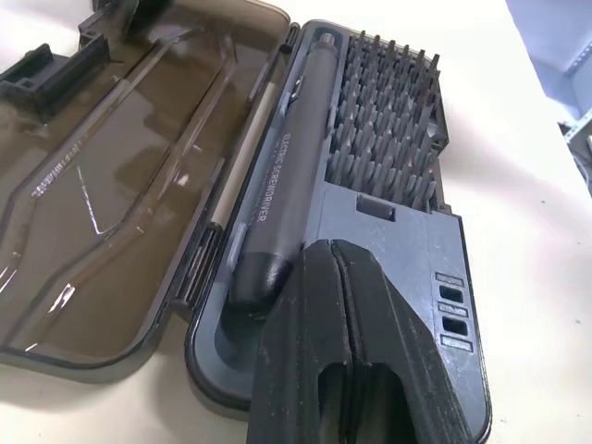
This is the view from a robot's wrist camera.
Please report the distance between the lens and the dark pen-shaped driver seen at 282,177.
0.112m.

Please report the distance between the lens and pixel 294,156.
0.118m.

Please report the distance between the lens and pixel 15,148.
0.118m.

Please report the distance between the lens and pixel 271,237.
0.097m.

Please report the distance between the lens and pixel 413,116.
0.137m.

Please report the distance between the lens and pixel 380,72.
0.165m.

Can you tell me whether pixel 310,55 or pixel 60,272 is closer to the camera?
Pixel 60,272, I think.

